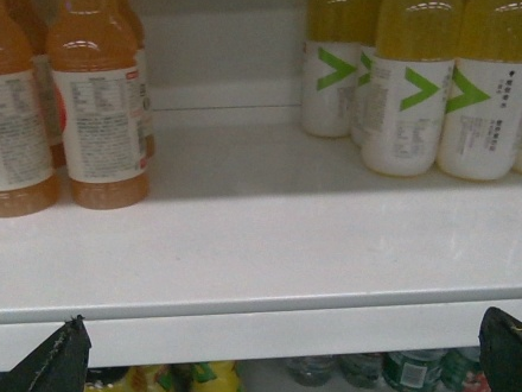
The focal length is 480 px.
relative position of the green label at (x=411, y=375) wrt fingertips in gripper coords
In m, please. Number only. Use signs: + is right and up and forward.

[0.174, -0.310, 0.275]

remaining TCP advance to the green arrow at (x=471, y=95) (m)? Number only.

0.305

How far is the green arrow at (x=471, y=95) displaced sideways from the gripper fingers (m)? Number only. Count right as positive.

0.179

